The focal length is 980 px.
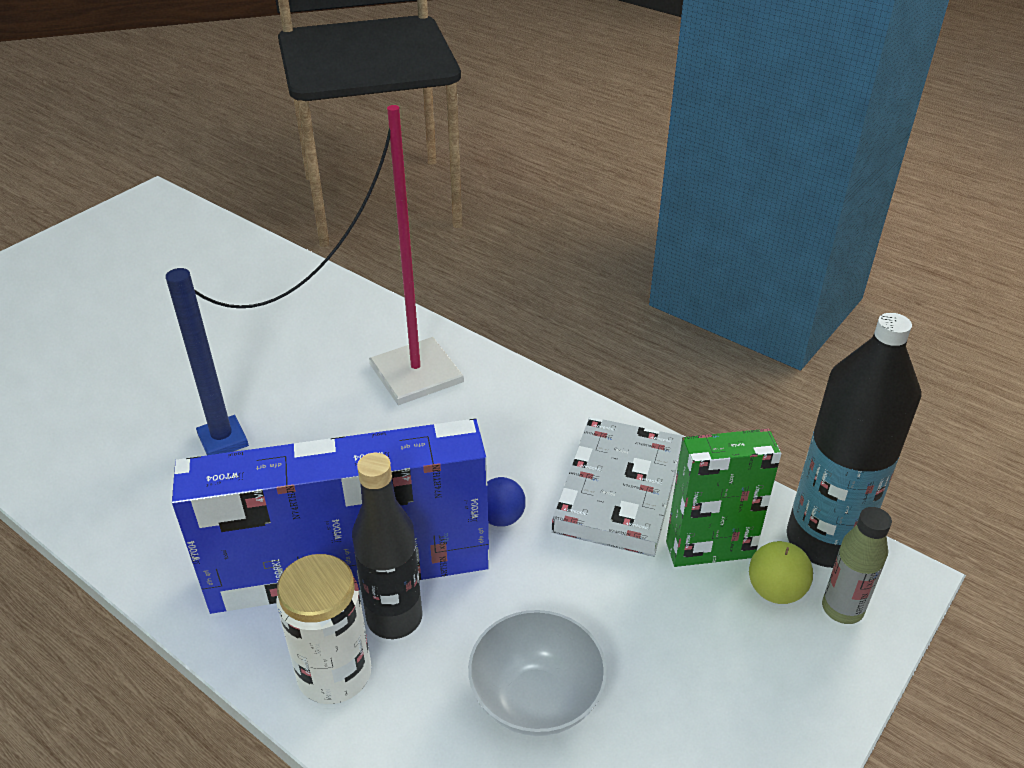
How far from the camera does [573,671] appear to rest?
984 mm

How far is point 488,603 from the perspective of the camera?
41.68 inches

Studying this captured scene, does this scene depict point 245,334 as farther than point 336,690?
Yes

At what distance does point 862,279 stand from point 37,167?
2474 millimetres

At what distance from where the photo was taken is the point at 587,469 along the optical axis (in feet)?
3.845

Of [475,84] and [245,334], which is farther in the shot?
[475,84]

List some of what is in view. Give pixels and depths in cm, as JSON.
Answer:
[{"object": "box", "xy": [321, 503], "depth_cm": 97.2}, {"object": "book", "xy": [618, 486], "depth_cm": 115.1}]

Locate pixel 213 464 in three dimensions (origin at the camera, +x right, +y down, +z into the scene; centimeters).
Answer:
(-29.4, 7.9, 96.8)

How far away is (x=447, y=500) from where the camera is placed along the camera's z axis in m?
1.005

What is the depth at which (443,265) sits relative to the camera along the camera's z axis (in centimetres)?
266.6

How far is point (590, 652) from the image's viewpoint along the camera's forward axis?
973 millimetres

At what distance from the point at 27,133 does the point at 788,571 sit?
10.134 ft

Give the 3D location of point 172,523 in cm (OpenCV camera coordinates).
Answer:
(-39.5, 16.2, 114.4)

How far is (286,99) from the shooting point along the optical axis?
3429 mm

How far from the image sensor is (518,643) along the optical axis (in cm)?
99.9

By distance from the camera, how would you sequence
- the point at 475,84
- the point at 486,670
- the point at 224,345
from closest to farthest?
the point at 486,670 → the point at 224,345 → the point at 475,84

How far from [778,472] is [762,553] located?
108.8cm

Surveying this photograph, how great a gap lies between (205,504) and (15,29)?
3606 mm
